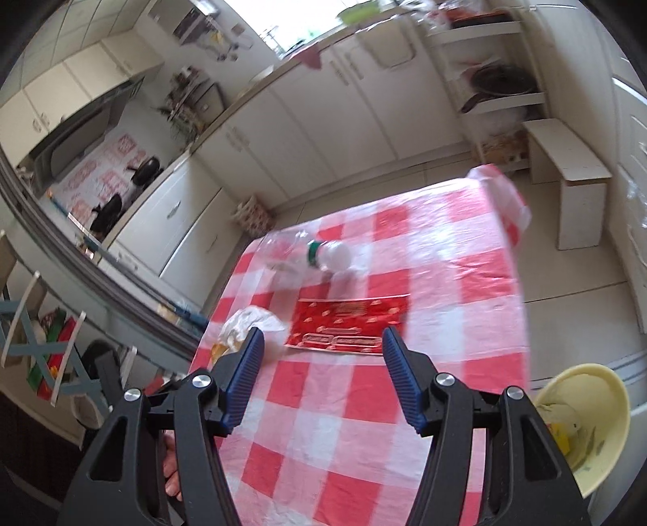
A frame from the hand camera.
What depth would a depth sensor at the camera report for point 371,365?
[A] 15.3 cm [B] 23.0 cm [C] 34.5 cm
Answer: [B]
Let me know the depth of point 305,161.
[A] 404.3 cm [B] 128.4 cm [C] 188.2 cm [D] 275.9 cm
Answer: [B]
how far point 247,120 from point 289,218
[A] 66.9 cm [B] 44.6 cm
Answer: [A]
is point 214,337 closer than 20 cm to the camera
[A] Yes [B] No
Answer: [B]
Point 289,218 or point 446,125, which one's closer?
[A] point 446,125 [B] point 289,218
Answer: [A]
